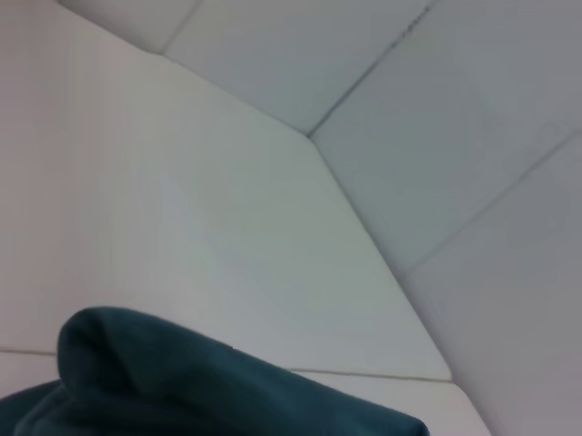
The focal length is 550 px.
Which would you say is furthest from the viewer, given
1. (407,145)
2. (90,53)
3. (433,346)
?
(407,145)

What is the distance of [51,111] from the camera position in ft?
1.913

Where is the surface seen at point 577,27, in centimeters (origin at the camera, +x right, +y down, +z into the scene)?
(44.2, -29.4, 84.4)

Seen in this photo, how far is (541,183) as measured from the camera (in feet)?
2.751

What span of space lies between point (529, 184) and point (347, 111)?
39.5cm

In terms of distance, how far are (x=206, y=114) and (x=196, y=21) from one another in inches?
5.91

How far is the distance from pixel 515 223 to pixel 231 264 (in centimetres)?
47.6

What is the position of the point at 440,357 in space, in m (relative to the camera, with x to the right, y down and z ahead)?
(0.238, 0.209, 0.855)

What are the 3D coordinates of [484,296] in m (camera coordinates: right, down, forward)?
(0.307, 0.116, 0.861)

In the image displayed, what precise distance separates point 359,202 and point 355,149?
0.109m

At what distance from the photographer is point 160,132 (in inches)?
28.25

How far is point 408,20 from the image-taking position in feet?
3.386

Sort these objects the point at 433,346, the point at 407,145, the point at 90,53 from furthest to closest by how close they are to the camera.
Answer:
1. the point at 407,145
2. the point at 433,346
3. the point at 90,53

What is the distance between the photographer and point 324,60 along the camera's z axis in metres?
1.031

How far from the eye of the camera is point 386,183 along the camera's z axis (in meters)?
1.024

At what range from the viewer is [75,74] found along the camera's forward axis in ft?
2.196

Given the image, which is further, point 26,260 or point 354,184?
point 354,184

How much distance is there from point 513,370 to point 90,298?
0.624 m

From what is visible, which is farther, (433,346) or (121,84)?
(433,346)

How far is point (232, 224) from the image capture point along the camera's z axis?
683 millimetres

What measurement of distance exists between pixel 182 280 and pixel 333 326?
226 millimetres

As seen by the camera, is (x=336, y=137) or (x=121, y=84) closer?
(x=121, y=84)

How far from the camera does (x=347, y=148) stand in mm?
1097
